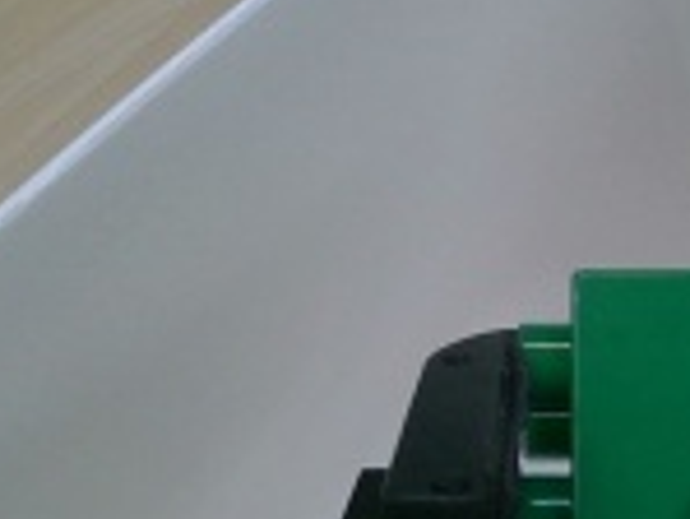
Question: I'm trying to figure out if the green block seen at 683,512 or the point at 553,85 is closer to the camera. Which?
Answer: the green block seen at 683,512

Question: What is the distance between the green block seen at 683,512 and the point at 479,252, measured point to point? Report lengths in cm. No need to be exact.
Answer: 13 centimeters

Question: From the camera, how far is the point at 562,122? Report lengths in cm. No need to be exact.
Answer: 20 centimeters

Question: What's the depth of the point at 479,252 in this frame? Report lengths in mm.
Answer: 213 millimeters

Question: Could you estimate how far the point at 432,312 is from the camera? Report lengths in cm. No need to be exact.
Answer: 21 centimeters

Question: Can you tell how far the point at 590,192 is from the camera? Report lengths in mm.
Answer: 214 millimeters

